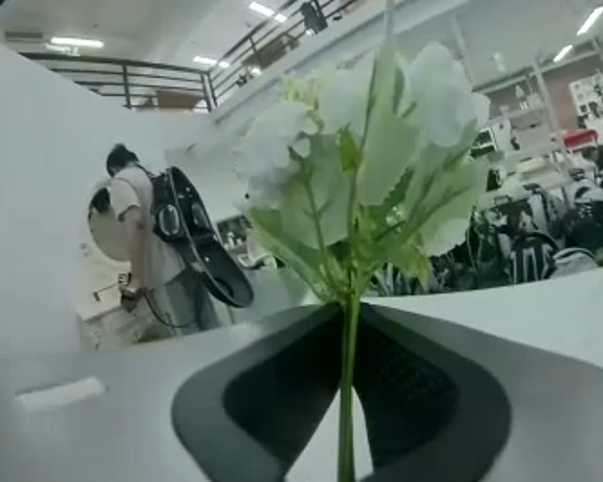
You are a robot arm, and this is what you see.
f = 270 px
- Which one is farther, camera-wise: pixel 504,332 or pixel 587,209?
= pixel 587,209
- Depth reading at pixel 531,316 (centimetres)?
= 35.9
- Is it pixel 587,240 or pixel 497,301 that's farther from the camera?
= pixel 587,240
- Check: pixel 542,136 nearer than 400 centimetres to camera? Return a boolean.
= true
